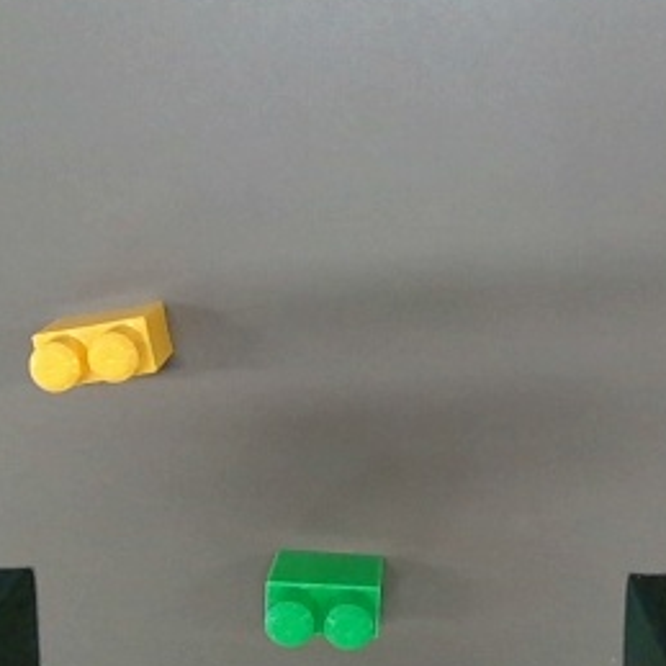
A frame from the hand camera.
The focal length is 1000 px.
<question>Does the green brick stretch wider than 0.04 meters?</question>
<answer>Yes.</answer>
<question>camera to the yellow block distance pls
Give it in m.</question>
<answer>0.515</answer>
<question>Estimate how far from the lens the green brick is. Give it in m.</question>
<answer>0.541</answer>
